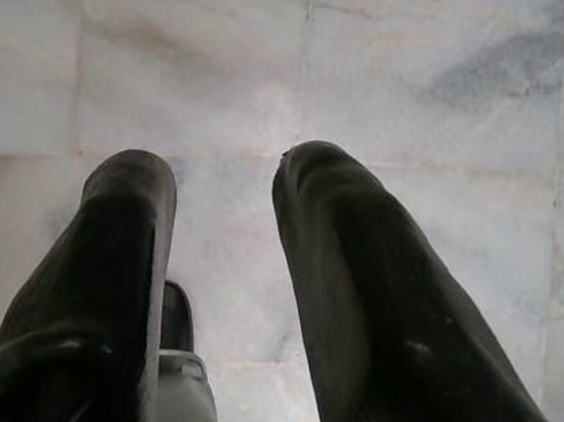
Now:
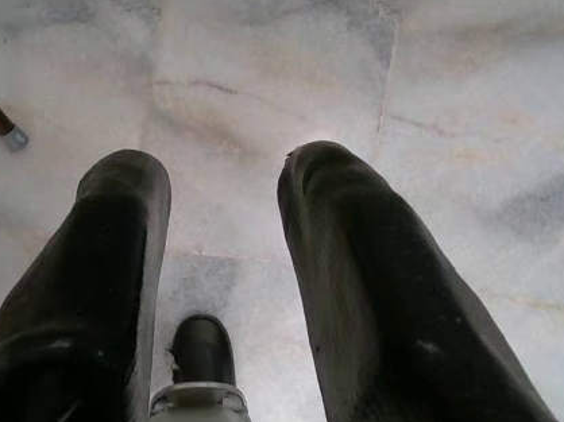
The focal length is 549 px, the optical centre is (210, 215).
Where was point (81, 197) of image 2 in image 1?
on the gripper
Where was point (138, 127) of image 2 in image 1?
[73, 39]
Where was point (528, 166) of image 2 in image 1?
[454, 41]
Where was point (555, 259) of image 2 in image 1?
[489, 127]
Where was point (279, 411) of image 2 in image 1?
[240, 303]
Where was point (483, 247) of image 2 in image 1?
[420, 122]
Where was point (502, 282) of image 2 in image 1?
[442, 155]
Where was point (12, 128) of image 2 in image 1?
out of view
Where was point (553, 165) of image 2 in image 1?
[478, 37]
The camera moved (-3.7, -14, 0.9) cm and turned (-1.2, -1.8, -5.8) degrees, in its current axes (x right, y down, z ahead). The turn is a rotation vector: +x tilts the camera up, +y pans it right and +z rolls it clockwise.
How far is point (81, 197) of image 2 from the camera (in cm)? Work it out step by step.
Match in image 1: it moves with the camera, so can't triangulate
Depth ~ 8.8 cm
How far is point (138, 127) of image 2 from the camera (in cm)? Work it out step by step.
Match in image 1: (73, 39)
Lens distortion: small
Corrected for the turn = (73, 39) rotated by (1.2, 1.8, 5.8) degrees = (109, 15)
Disparity in y = 15 - 127 = -112 px
Pixels from centre = 15 - 215 = -200 px
Depth = (focal length * move down - pixels from centre * move ahead) / disparity = (549 * (-14) - (-200) * 0.9) / (-112) = (-7686 - (-180)) / (-112) = -7506 / (-112) = 67.0 cm
